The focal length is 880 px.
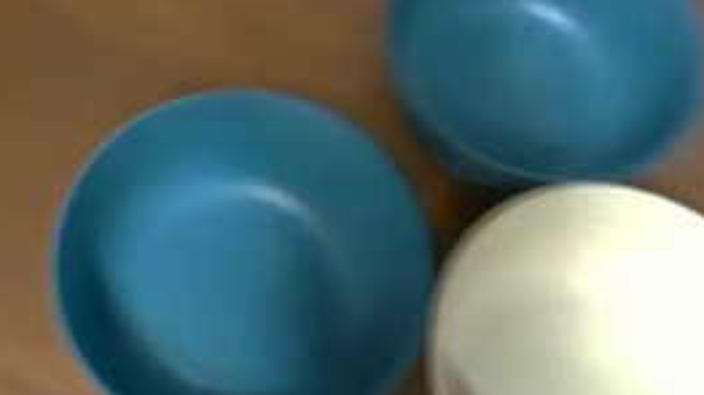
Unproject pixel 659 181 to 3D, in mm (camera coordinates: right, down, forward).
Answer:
(165, -10, 511)

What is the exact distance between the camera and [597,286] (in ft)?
1.532

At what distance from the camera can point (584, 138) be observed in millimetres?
512

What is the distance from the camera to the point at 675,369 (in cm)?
46.2

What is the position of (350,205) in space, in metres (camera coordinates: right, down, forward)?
(-0.002, 0.004, 0.440)

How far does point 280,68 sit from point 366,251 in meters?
0.123

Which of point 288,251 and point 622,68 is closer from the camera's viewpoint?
point 288,251

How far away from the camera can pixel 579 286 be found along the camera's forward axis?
1.534ft

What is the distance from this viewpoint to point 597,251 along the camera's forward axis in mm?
454

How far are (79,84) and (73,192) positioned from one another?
10.9 cm

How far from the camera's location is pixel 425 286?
15.60 inches

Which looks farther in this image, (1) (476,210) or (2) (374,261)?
(1) (476,210)

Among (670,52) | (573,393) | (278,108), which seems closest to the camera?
(278,108)

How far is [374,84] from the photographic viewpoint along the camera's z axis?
50.3 cm

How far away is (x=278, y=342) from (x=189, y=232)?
0.237ft

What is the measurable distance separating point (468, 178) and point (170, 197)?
0.513 ft

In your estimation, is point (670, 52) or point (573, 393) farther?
point (670, 52)

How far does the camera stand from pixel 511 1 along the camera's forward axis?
0.534 meters

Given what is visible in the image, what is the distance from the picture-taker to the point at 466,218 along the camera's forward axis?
0.480 m

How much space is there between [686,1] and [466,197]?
153 millimetres

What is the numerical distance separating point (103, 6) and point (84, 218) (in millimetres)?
156

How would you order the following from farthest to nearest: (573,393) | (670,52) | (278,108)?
(670,52) → (573,393) → (278,108)

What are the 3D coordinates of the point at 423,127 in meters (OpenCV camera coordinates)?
(0.034, -0.036, 0.457)
